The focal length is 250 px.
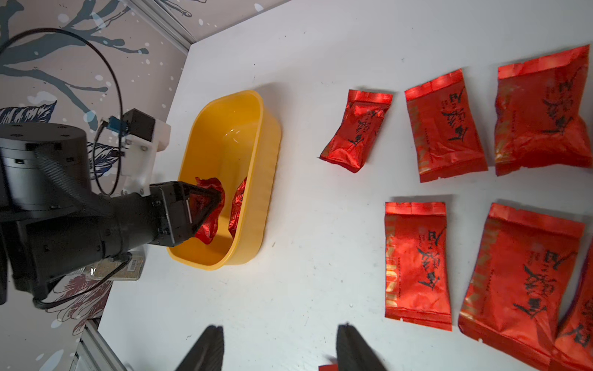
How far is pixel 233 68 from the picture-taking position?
1.708ft

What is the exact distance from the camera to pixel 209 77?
0.56 metres

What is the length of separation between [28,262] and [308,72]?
0.39 m

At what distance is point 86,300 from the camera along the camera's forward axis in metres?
0.55

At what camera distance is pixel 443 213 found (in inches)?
9.65

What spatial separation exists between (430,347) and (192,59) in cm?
71.2

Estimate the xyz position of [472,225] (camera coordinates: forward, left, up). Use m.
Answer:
(0.241, -0.159, -0.034)

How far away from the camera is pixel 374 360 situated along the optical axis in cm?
7.5

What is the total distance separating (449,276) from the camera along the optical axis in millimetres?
237

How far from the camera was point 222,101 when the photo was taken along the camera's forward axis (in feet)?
1.34

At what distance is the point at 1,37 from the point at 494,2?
77.5 cm

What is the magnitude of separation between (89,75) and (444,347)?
2.514ft

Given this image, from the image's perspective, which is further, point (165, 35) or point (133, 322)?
point (165, 35)

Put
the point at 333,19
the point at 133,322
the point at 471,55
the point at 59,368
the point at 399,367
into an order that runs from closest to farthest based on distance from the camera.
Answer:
1. the point at 399,367
2. the point at 471,55
3. the point at 333,19
4. the point at 133,322
5. the point at 59,368

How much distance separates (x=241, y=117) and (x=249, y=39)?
7.67 inches

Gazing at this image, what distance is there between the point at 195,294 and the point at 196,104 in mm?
384

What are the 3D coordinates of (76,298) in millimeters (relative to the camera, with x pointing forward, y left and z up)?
(535, 517, -247)

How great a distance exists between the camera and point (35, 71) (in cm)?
46.7

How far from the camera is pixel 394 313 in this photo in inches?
9.62

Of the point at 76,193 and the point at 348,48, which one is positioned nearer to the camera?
the point at 76,193

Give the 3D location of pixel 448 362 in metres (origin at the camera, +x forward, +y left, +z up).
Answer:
(0.219, -0.129, -0.141)

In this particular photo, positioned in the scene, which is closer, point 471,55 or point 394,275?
point 394,275

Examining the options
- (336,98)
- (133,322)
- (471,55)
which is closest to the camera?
(471,55)
